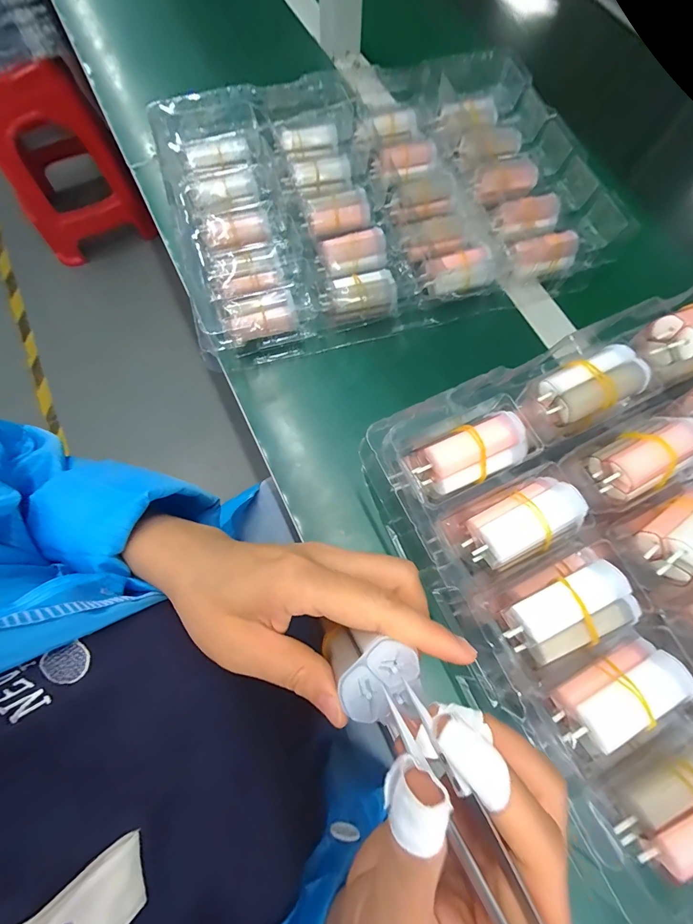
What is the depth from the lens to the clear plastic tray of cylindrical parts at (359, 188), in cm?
37.2
